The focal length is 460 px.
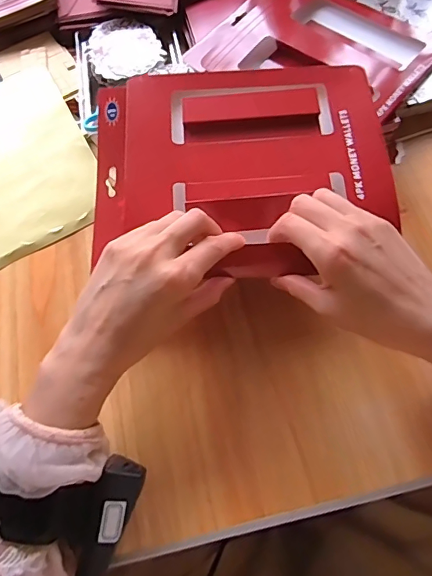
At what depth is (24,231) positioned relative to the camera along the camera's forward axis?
0.452 meters

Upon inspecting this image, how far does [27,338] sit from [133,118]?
222 mm

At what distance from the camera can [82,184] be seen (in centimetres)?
46.5

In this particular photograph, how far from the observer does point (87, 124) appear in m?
0.458

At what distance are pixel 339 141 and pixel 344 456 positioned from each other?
9.98 inches

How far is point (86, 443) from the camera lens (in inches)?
12.55

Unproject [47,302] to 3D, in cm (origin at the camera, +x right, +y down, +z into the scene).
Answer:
(-15.8, 0.9, 43.4)

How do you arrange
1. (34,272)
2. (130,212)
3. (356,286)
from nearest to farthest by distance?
(356,286)
(130,212)
(34,272)

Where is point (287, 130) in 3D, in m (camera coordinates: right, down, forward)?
(0.066, -0.147, 0.405)

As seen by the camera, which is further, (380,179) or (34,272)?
(34,272)

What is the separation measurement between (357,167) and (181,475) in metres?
0.283

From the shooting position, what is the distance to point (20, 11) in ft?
1.678

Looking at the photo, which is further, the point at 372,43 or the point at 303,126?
the point at 372,43

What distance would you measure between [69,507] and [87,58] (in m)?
0.450

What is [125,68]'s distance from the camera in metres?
0.483

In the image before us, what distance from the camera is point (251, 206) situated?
40.8 cm

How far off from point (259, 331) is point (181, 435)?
105 mm

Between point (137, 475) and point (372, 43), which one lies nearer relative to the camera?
point (137, 475)

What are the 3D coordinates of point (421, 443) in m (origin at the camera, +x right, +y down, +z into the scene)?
(0.153, 0.110, 0.384)

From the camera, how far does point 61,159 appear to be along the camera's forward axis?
1.538 feet

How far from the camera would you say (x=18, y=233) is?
451 millimetres

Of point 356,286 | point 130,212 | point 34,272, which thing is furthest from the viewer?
point 34,272

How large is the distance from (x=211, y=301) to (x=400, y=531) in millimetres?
356
